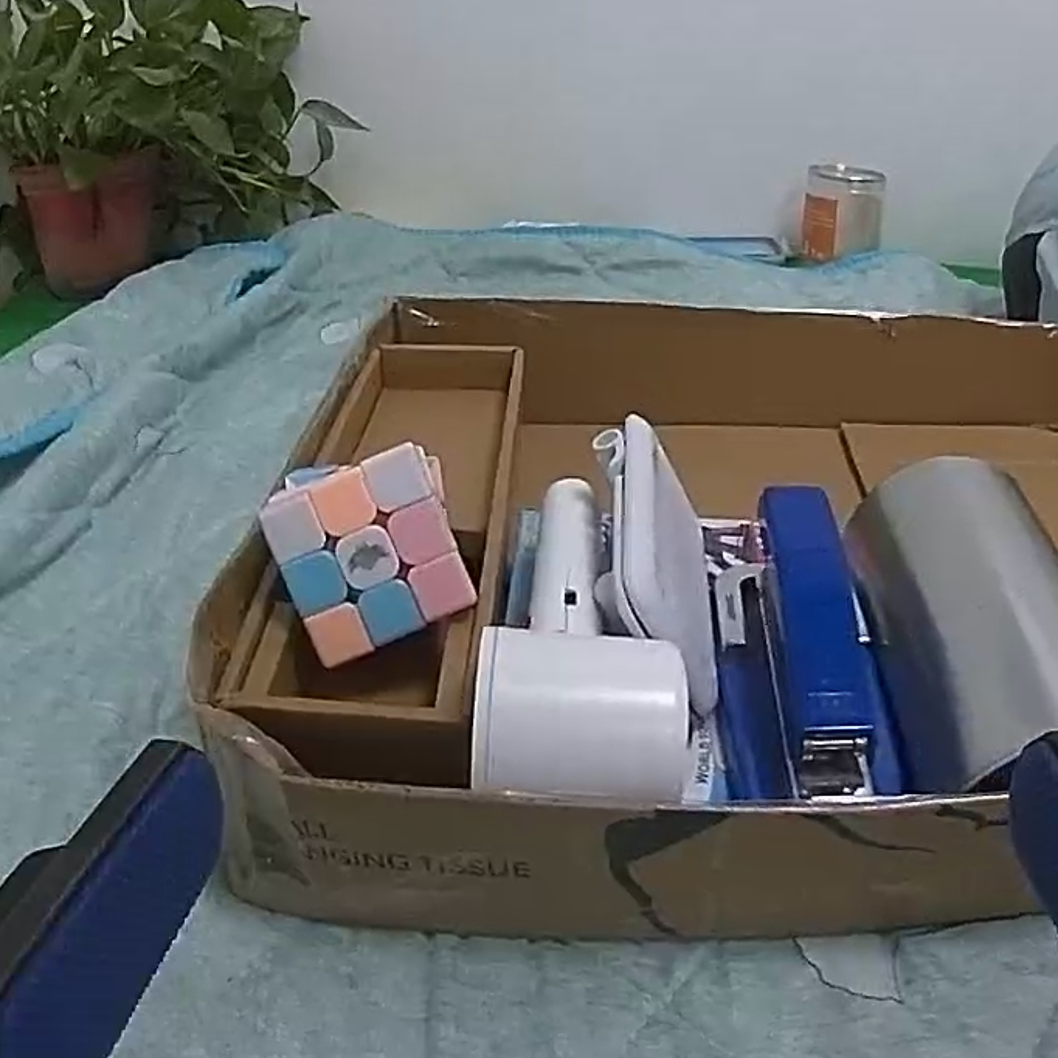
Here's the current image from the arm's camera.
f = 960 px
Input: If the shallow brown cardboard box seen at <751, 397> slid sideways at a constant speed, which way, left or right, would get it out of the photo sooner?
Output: Right.
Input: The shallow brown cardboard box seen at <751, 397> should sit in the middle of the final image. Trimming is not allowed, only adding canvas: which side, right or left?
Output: Right.
